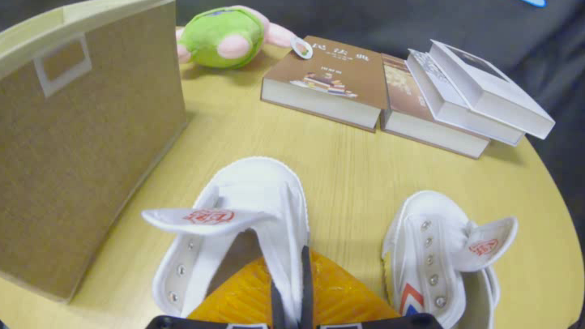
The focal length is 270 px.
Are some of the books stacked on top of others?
Yes, they are.
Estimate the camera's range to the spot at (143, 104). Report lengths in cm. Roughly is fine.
20
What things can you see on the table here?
A pair of shoes, several books, a plush toy and a box
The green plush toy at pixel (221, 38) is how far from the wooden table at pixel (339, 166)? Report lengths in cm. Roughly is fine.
26
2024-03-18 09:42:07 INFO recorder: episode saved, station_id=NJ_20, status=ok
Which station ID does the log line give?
NJ_20
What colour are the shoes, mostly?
White
